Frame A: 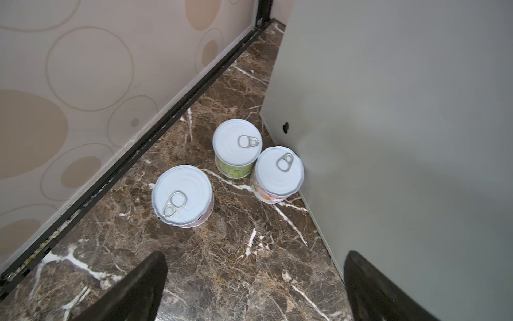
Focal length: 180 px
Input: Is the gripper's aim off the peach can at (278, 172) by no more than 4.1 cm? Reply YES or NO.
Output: NO
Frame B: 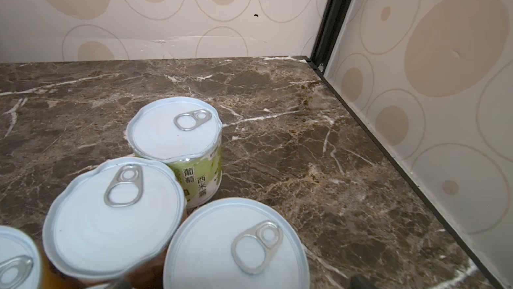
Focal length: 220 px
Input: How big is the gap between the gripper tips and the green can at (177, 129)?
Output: about 12.3 cm
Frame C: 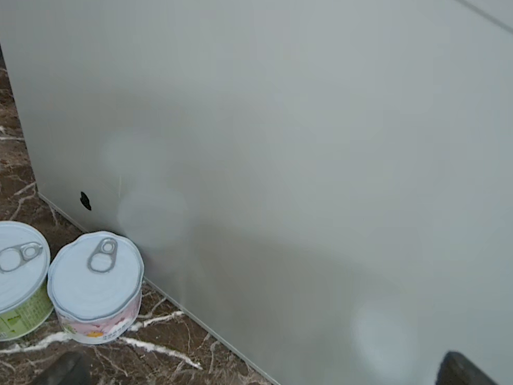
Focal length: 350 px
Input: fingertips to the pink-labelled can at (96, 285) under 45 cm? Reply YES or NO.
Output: YES
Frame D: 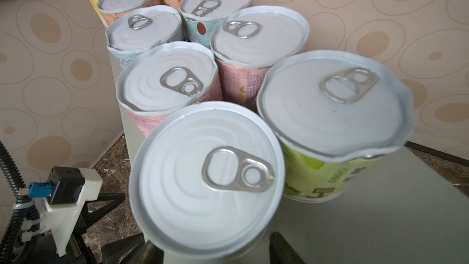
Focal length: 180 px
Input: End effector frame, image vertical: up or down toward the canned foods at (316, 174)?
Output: up
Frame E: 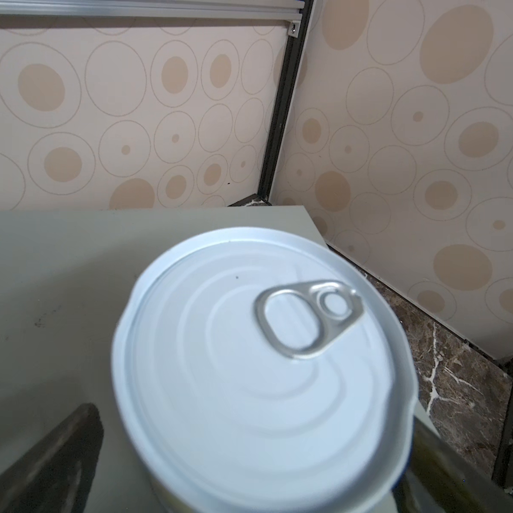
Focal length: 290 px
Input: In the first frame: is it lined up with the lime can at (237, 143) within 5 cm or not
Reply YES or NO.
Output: YES
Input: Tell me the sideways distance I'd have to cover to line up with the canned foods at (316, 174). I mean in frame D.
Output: right 5.2 cm
